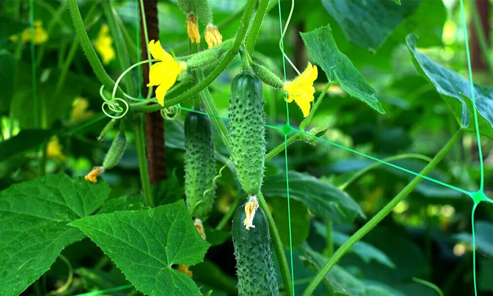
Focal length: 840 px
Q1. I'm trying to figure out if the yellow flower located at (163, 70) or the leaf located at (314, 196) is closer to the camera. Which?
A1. That would be the yellow flower.

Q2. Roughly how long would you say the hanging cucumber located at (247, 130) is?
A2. Roughly 3.8 inches at its longest.

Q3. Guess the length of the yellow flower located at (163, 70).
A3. Probably 1.9 inches.

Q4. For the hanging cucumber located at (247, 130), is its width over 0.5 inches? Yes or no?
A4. Yes.

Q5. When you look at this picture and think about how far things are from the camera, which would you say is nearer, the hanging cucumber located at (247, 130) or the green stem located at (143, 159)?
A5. The hanging cucumber, by the look of it.

